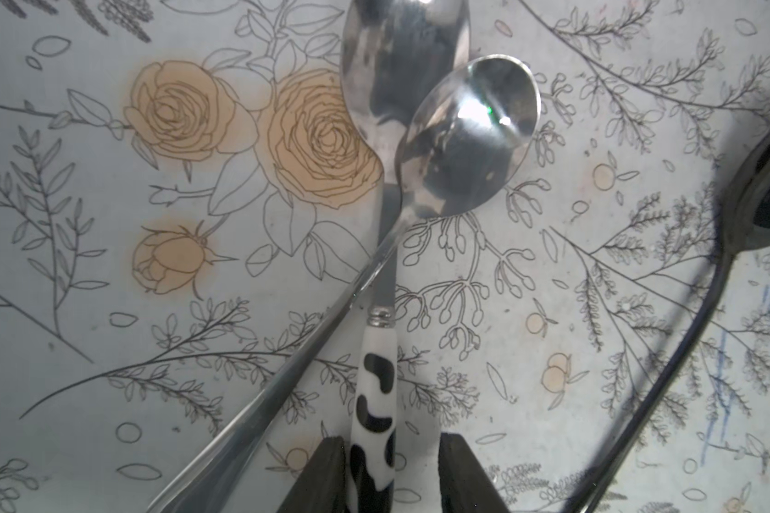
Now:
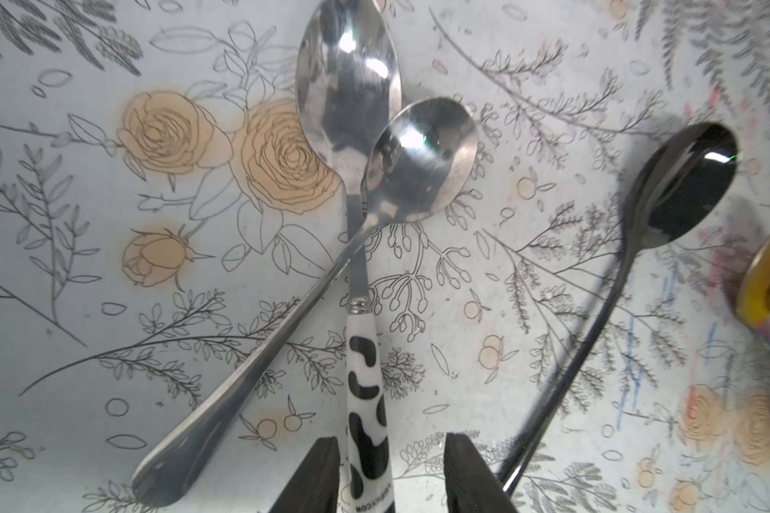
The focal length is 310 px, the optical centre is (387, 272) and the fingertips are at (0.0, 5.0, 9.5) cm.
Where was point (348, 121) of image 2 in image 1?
[401, 94]
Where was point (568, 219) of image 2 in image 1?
[653, 215]
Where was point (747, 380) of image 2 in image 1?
out of view
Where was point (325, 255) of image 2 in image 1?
[365, 257]
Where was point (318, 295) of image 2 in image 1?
[345, 306]
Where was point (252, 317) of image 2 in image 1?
[281, 330]
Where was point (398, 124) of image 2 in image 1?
[442, 91]
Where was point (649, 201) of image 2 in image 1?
[755, 194]
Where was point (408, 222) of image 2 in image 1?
[459, 218]
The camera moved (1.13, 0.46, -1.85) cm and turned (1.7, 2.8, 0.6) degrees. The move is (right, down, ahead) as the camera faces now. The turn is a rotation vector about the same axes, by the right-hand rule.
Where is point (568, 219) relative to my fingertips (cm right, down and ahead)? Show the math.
Match in image 1: (653, 215)
Lens distortion: small
Corrected for the turn = (653, 215) rotated by (-1.7, -2.8, -0.6) degrees = (626, 224)
Shift in x = 626 - 568 = 58 px
Pixels from centre = 626 - 387 = 239 px
Depth = (focal length * move right - pixels from centre * move ahead) / shift = (310 * 1.13 - 239 * (-1.85)) / 58 = (350.3 - (-442.15)) / 58 = 792.45 / 58 = 13.7 cm
Right of the camera = (x - centre x) * depth / focal length = (568 - 387) * 13.7 / 310 = 8.0 cm
Down from the camera = (y - centre y) * depth / focal length = (219 - 272) * 13.7 / 310 = -2.3 cm
Offset = (right, down, depth) - fingertips = (8.0, -2.3, 13.7) - (0.0, 5.0, 9.5) = (8.0, -7.3, 4.2) cm
Between the fingers? no
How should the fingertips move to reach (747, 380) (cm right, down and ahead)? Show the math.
Match in image 1: out of view, so can't triangulate
Depth ≈ 16.0 cm
Right of the camera ≈ 18.7 cm
Down from the camera ≈ 5.2 cm
Offset = (right, down, depth) - fingertips = (18.7, 5.2, 16.0) - (0.0, 5.0, 9.5) = (18.7, 0.2, 6.5) cm
Between the fingers? no
